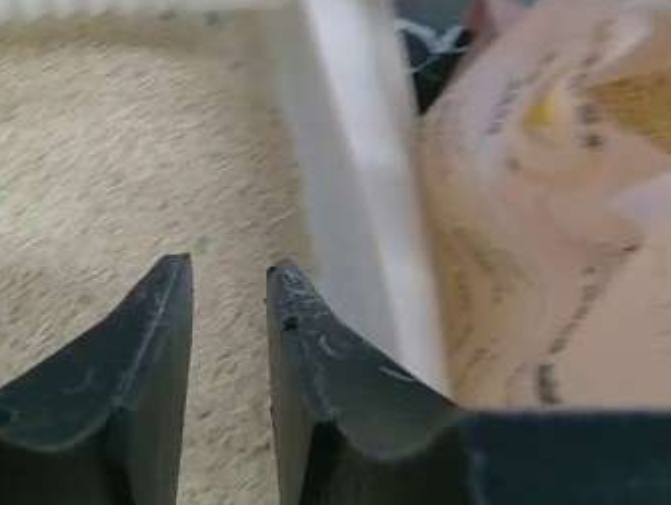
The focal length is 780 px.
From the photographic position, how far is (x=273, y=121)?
34.9 cm

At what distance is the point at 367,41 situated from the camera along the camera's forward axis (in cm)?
25.3

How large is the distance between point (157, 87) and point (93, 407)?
0.28 meters

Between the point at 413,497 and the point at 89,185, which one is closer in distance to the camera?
the point at 413,497

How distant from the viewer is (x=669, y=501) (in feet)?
0.11

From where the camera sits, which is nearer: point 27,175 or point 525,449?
point 525,449

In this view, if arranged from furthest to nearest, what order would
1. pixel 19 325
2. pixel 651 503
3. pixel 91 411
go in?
pixel 19 325 > pixel 91 411 > pixel 651 503

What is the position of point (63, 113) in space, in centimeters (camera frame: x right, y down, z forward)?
(-11.7, -6.0, 32.1)

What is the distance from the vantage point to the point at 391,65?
278mm

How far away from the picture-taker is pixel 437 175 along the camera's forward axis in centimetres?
24.7

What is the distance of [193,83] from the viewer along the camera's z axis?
33.8 centimetres

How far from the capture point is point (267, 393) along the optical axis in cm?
34.2

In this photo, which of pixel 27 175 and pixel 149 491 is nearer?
pixel 149 491

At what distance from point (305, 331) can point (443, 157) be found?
15.1 cm

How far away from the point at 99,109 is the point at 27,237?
6.3 cm

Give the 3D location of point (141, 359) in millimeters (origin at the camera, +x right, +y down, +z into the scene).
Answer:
(-23, 13, 93)

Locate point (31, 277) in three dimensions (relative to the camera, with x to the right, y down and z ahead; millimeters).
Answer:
(-125, 11, 311)

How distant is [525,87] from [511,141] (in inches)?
0.63

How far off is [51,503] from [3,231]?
28.9 cm

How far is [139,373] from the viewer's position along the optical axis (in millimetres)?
89

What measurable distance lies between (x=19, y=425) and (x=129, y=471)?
1.1cm

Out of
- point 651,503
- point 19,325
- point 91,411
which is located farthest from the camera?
point 19,325

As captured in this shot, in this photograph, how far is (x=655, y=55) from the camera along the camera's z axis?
19.0 cm
